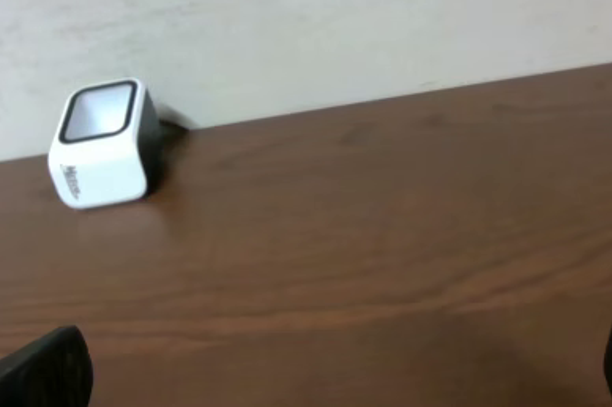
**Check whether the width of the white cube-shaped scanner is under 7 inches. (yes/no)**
Yes

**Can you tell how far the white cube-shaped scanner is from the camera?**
18.4 inches

